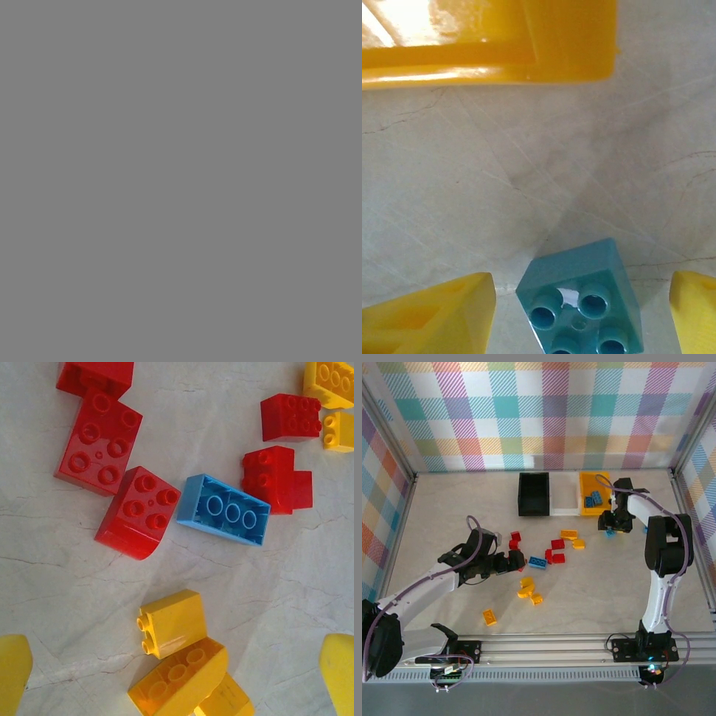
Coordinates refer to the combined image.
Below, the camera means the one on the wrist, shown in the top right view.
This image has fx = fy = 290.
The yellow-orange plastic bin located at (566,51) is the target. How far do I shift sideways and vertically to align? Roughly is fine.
left: 3 mm, up: 70 mm
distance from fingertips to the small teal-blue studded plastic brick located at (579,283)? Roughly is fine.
about 8 mm
